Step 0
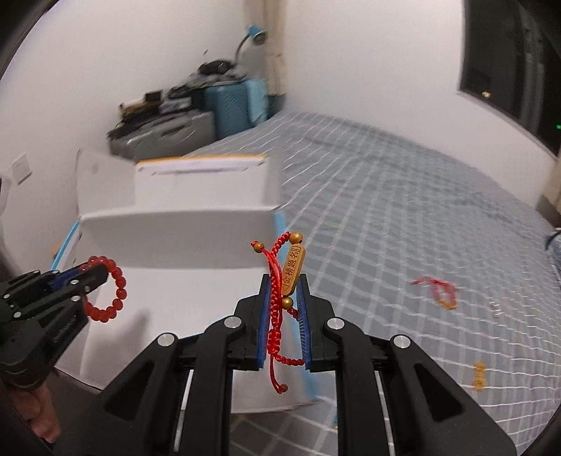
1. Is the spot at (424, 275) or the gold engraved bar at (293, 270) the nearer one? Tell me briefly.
Looks like the gold engraved bar at (293, 270).
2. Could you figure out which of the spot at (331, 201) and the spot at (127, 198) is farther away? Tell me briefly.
Probably the spot at (331, 201).
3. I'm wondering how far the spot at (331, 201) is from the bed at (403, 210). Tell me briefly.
Roughly 227 millimetres in a straight line.
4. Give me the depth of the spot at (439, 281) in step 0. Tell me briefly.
The spot at (439, 281) in step 0 sits about 355 millimetres away.
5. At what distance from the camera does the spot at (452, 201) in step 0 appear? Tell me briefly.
It's roughly 648 millimetres from the lens.
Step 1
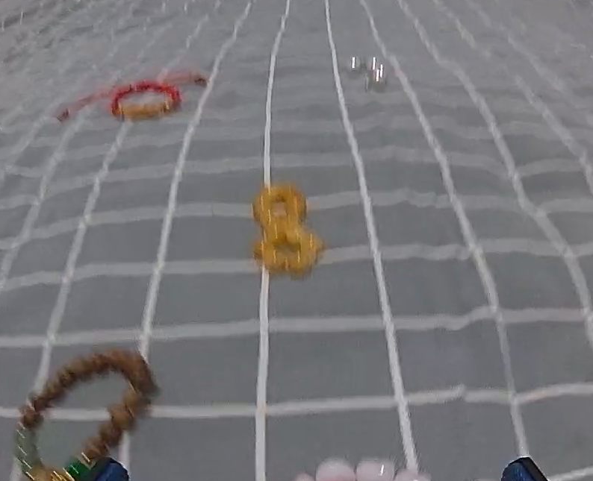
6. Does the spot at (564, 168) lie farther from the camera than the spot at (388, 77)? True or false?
False
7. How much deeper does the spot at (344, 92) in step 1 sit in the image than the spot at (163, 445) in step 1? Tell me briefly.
Around 173 millimetres deeper.
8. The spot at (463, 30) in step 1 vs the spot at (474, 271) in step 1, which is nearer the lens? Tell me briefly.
I'd say the spot at (474, 271) in step 1.
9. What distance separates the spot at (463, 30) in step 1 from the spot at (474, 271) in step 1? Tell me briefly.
Best guess: 383 millimetres.
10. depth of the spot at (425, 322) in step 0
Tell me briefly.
285 millimetres or so.
